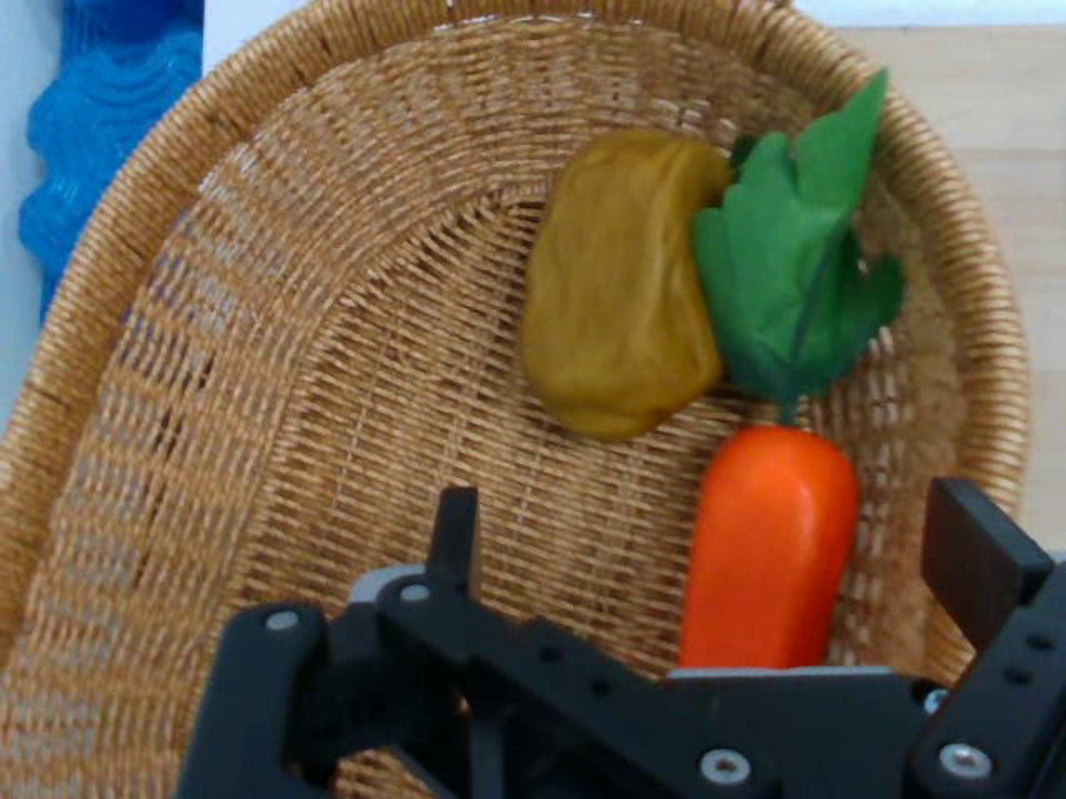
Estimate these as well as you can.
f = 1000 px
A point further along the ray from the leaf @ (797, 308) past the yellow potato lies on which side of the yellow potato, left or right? Left
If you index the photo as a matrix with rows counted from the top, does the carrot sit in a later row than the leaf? Yes
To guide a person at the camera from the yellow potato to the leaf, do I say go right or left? Right
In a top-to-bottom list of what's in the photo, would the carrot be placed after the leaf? Yes
